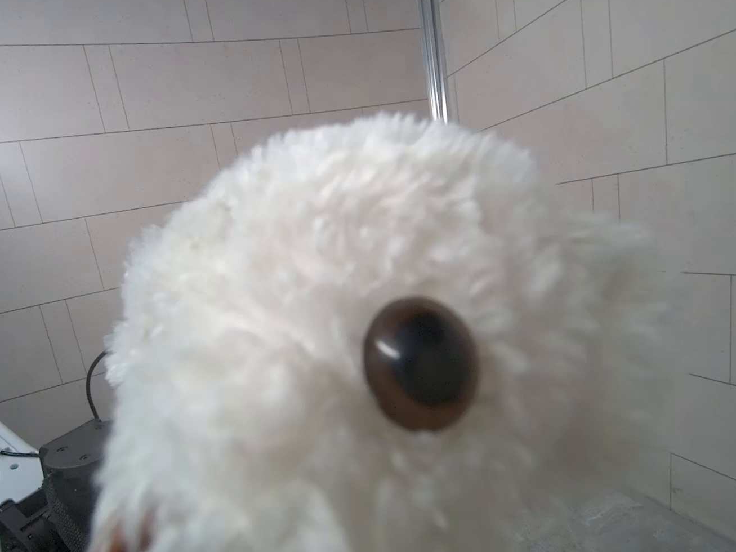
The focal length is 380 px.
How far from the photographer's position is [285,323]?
2.74 inches

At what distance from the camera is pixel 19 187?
0.587 meters

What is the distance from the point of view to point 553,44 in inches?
26.71

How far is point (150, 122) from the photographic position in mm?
678

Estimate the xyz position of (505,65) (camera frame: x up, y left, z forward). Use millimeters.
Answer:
(370, -255, 769)

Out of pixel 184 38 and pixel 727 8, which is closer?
pixel 727 8

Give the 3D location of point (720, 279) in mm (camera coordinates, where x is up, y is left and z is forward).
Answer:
(-6, -431, 517)

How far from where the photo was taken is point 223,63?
2.422ft

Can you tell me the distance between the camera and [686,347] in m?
0.559

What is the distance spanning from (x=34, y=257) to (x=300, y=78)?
595 mm

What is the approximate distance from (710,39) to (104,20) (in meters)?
0.890

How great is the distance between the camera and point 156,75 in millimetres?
684

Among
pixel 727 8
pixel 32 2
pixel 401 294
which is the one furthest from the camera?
pixel 32 2

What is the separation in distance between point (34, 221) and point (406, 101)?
2.591 feet

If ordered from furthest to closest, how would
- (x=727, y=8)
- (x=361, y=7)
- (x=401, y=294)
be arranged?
(x=361, y=7) → (x=727, y=8) → (x=401, y=294)

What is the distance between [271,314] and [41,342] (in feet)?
2.505

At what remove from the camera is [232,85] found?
0.747 meters

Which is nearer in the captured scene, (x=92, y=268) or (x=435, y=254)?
(x=435, y=254)

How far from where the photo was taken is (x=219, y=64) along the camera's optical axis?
73.5 cm

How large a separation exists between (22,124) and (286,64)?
1.588ft

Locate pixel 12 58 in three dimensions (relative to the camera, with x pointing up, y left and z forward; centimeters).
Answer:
(33.5, 58.5, 58.3)

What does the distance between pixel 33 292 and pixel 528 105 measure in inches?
36.36
